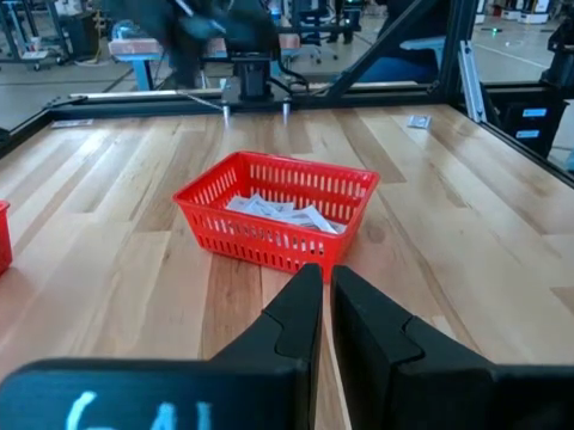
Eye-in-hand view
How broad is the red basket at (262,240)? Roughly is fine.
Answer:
6 inches
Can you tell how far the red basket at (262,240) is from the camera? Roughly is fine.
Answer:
12 inches
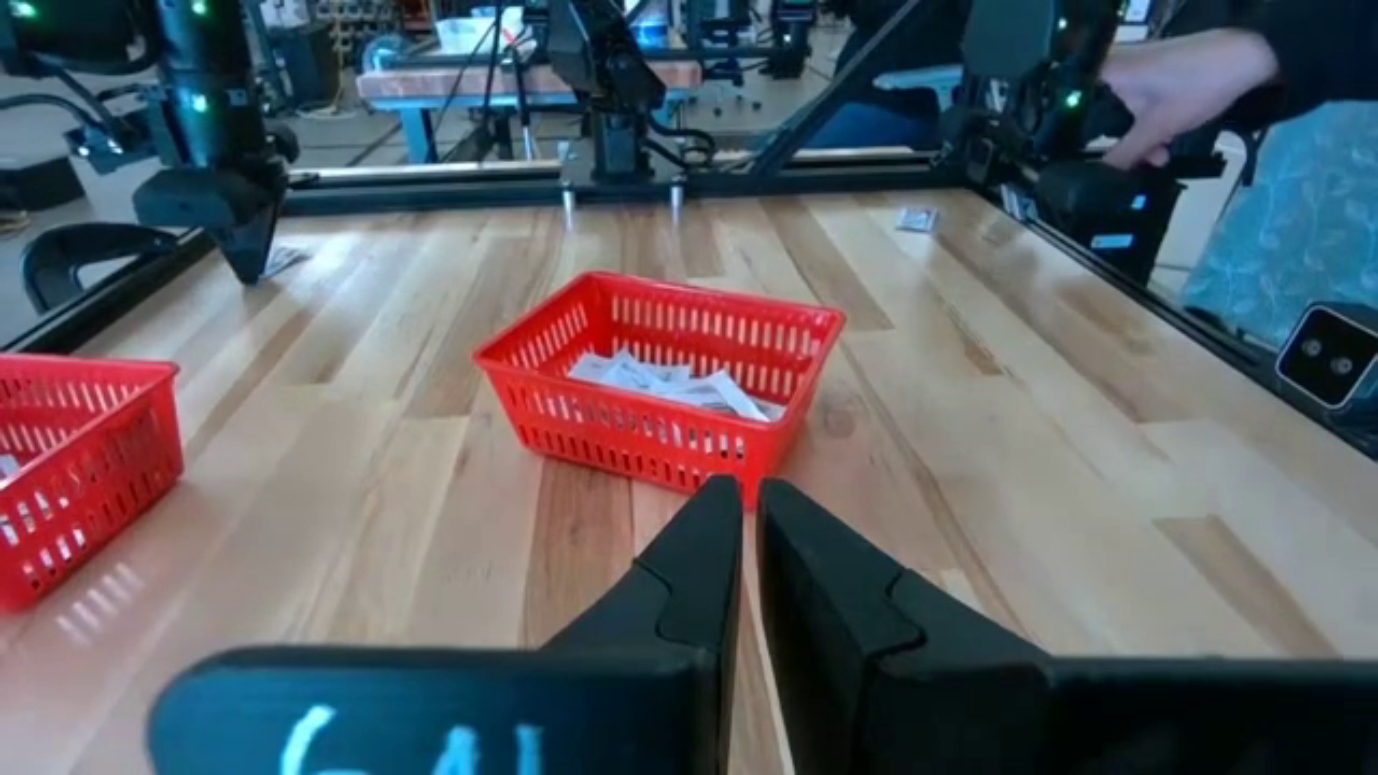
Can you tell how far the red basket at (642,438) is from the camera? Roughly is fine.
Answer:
12 inches
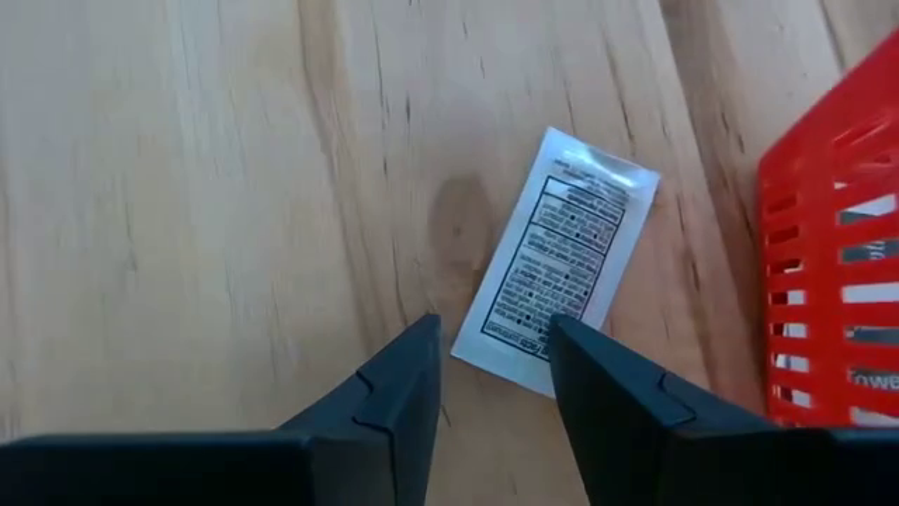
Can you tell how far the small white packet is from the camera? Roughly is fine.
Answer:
5 inches
